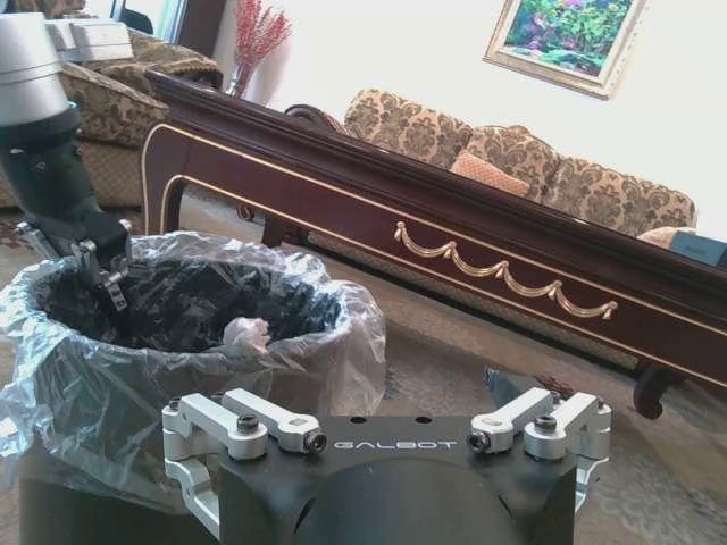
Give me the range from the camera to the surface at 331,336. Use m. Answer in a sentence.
The surface at 331,336 appears at a camera distance of 0.286 m.
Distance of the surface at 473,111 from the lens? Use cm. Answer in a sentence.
In camera coordinates, the surface at 473,111 has a depth of 283.0 cm.
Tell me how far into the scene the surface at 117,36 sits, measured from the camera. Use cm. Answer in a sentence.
From the lens, the surface at 117,36 is about 31.8 cm away.
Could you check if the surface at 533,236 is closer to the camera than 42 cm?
No
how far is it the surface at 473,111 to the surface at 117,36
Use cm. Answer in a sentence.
The vector from the surface at 473,111 to the surface at 117,36 has a length of 281.0 cm.
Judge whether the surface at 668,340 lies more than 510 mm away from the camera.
Yes
